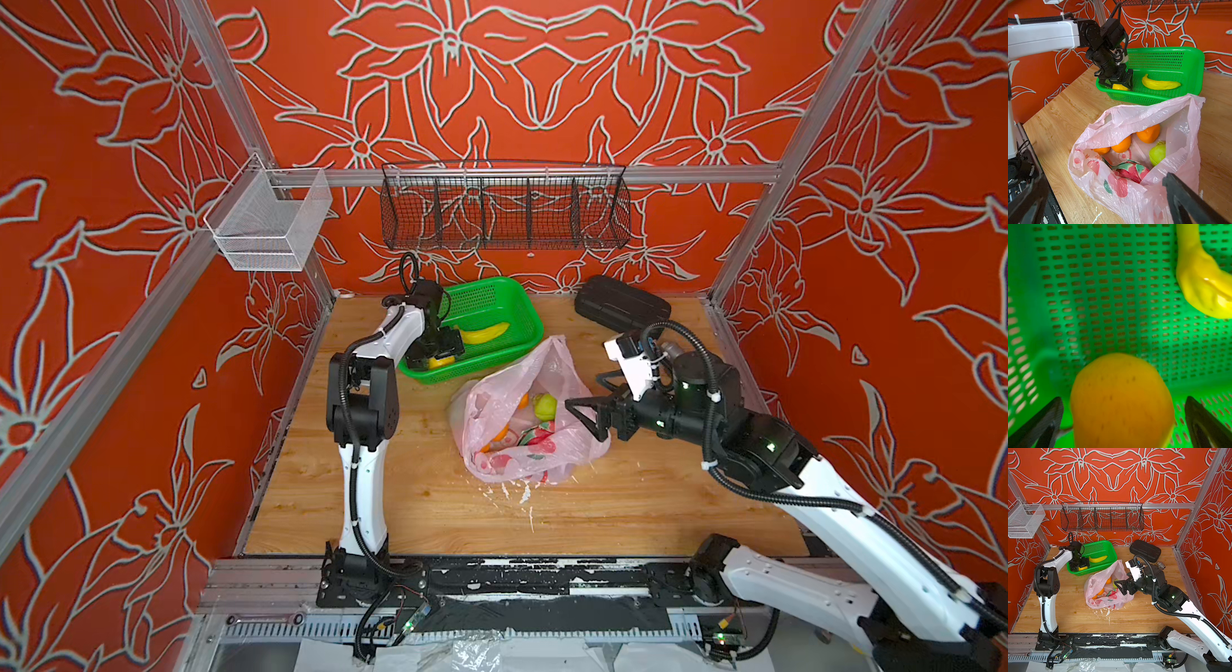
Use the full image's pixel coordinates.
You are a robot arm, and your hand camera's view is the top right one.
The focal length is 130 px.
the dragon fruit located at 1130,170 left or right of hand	Right.
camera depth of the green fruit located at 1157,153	0.33 m.
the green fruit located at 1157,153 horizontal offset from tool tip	0.14 m right.
